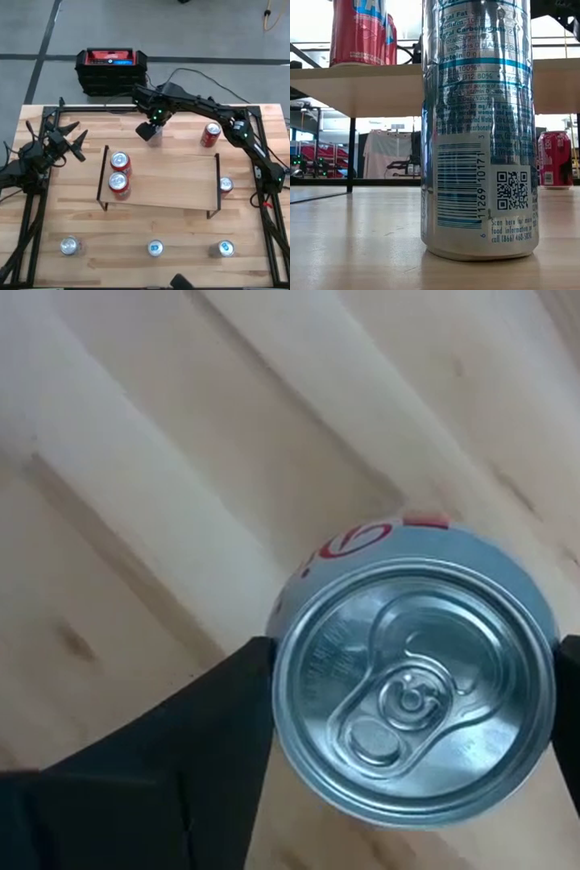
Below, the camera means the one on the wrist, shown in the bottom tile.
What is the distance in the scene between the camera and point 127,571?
0.788 feet

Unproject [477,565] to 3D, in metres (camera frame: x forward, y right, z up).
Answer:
(0.096, 0.036, 0.003)

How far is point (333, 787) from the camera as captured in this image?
0.106m

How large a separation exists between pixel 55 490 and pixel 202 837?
0.203 m

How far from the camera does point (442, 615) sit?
0.318ft

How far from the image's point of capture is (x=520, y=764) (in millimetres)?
96

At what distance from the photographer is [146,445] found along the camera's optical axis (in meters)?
0.230

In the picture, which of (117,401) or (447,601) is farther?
(117,401)

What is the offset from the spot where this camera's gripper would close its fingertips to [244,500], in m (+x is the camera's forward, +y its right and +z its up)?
(0.120, -0.046, 0.052)

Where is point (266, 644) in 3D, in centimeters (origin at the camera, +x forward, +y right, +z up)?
(10.3, -0.4, -1.3)

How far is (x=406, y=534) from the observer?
10.4cm

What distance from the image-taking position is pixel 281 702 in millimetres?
104

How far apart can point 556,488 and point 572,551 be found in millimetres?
28

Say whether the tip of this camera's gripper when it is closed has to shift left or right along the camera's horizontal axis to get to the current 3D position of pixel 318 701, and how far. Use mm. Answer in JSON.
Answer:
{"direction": "left", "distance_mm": 22}

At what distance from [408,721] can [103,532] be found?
0.585ft

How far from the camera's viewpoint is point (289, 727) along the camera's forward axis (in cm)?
10.5

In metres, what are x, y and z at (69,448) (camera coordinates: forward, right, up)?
(0.235, -0.091, 0.055)

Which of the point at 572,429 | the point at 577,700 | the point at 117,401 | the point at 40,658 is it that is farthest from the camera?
the point at 40,658

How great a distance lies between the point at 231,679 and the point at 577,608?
17.9 cm

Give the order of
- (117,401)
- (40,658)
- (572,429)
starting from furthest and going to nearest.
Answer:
(40,658) → (117,401) → (572,429)

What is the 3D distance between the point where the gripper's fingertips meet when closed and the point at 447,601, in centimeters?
1.7

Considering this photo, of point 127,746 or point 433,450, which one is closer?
point 127,746

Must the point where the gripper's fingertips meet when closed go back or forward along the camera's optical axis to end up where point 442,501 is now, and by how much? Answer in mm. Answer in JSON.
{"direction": "forward", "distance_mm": 106}

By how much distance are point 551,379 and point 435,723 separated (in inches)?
6.47

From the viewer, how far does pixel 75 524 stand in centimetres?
24.1

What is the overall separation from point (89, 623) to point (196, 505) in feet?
0.239

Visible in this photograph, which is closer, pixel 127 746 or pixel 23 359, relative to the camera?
pixel 127 746
